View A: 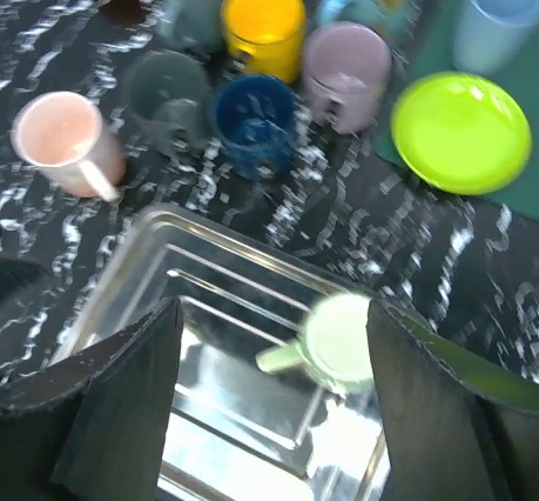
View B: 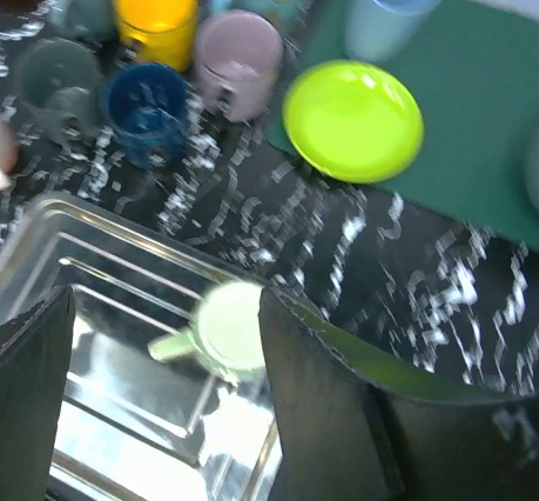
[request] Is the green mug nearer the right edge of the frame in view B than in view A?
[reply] no
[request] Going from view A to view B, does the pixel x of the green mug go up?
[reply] no
